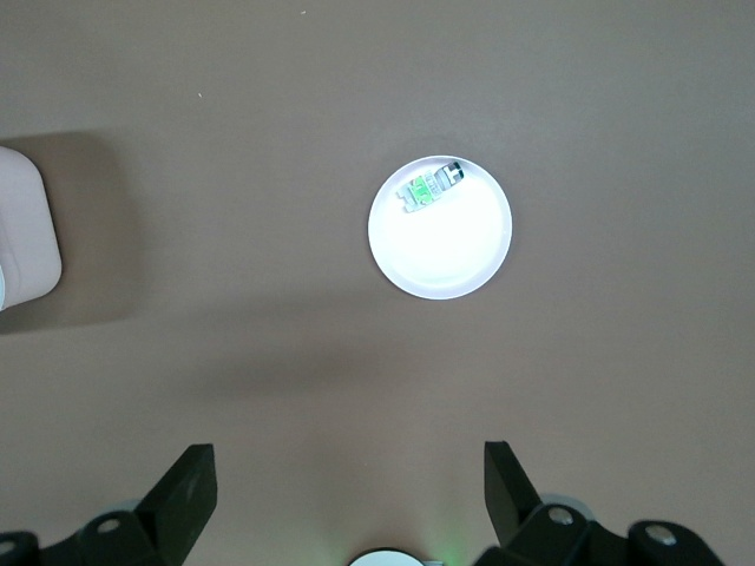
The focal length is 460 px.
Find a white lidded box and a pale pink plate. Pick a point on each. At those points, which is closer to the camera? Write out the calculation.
White lidded box: pixel (24, 236), depth ≈ 54.3 cm
Pale pink plate: pixel (442, 254), depth ≈ 60.6 cm
Comparison: 54.3 < 60.6
Closer: white lidded box
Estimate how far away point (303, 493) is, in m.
0.67
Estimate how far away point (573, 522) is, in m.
0.10
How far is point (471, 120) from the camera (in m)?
0.58
